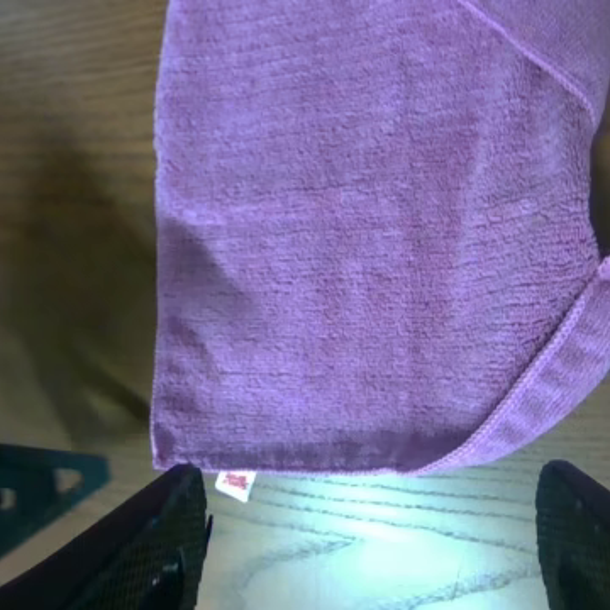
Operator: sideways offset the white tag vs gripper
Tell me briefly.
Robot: Something like 0.074 metres left.
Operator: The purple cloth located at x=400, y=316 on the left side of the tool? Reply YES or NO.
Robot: NO
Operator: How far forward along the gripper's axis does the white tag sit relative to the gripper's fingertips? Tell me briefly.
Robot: Close to 0.170 metres.
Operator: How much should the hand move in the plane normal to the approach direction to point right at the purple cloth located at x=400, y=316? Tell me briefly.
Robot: Go 0.017 metres right and 0.048 metres down.
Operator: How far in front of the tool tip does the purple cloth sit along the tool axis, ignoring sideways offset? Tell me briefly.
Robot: I'd say 0.174 metres.
